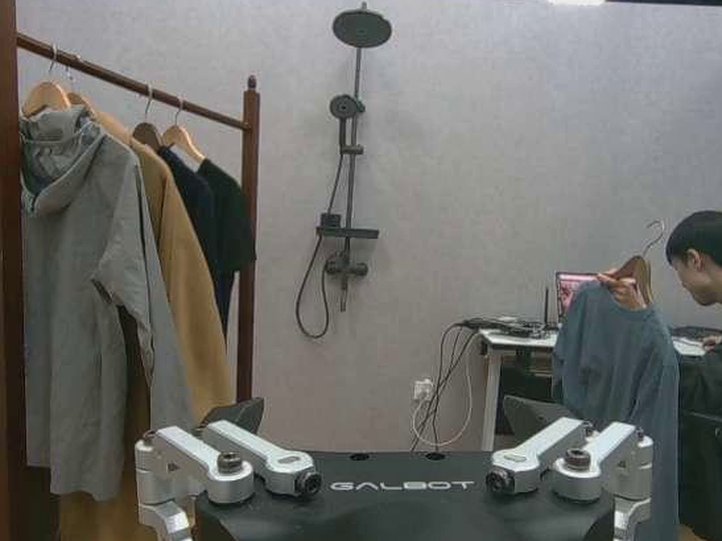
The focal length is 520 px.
How much distance lies between the surface at <98, 96> and the surface at <672, 119>, point to point? Report lengths in metres. Approximately 2.57 metres.
What is the true 3D distance from the surface at <31, 25> to the surface at <609, 181>? Report lengths in metres. Estimated: 2.72 metres.
Compute the depth of the surface at <284, 38> in camera coordinates. Report lengths in metres. It's roughly 2.35 metres from the lens.
how much further is the surface at <31, 25> than the surface at <553, 362> from the cam
Report lengths in metres. By about 0.88 metres.
